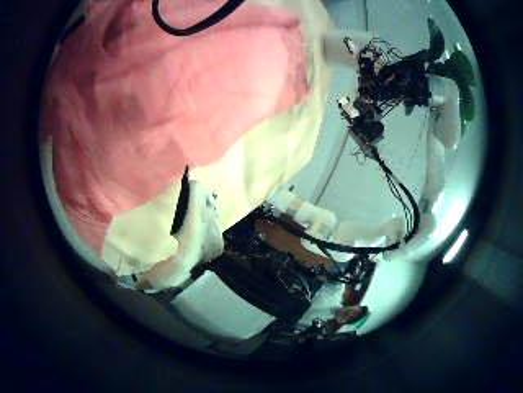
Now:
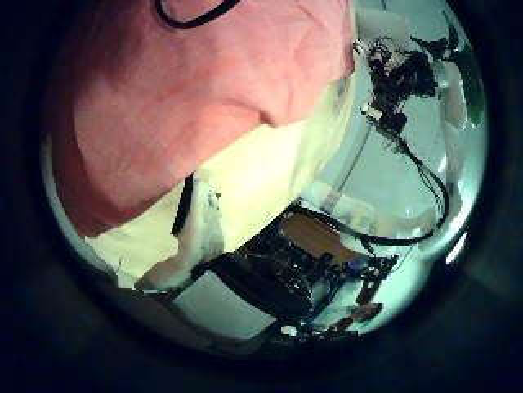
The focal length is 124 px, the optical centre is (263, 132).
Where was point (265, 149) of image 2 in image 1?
[211, 169]
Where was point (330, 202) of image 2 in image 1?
[293, 209]
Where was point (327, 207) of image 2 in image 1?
[290, 213]
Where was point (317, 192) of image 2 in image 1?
[281, 199]
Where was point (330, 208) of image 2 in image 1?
[293, 215]
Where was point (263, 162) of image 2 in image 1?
[212, 177]
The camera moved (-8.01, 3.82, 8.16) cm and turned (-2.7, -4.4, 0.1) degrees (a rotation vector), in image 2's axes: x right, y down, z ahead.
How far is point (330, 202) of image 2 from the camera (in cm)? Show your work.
Match in image 1: (293, 209)
Lens distortion: too large to triangulate
Depth ≈ 36.3 cm
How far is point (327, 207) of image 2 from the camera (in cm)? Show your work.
Match in image 1: (290, 213)
Lens distortion: too large to triangulate
Depth ≈ 36.4 cm
